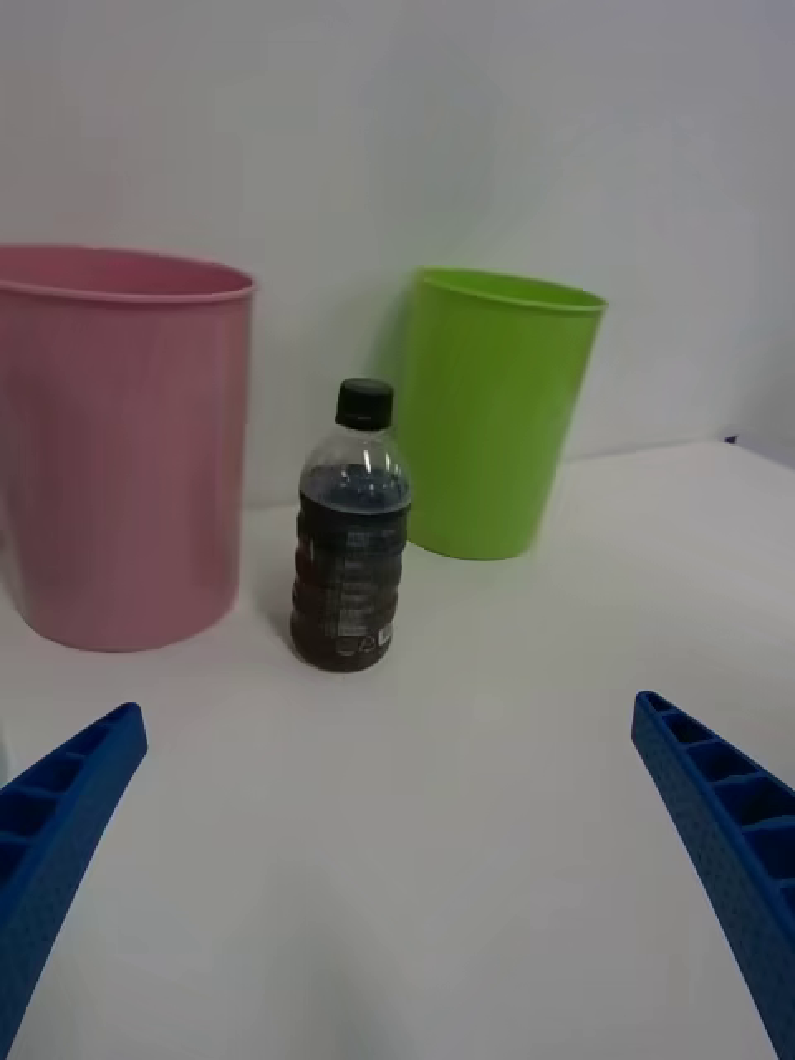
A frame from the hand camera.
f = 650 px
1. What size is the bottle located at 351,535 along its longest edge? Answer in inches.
Roughly 7.3 inches
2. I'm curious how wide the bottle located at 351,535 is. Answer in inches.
Roughly 2.6 inches
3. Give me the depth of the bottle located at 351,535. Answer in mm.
Roughly 374 millimeters
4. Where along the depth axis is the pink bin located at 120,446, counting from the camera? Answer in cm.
Roughly 34.8 centimeters
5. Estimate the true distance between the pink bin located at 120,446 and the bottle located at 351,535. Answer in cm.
Roughly 13.4 centimeters
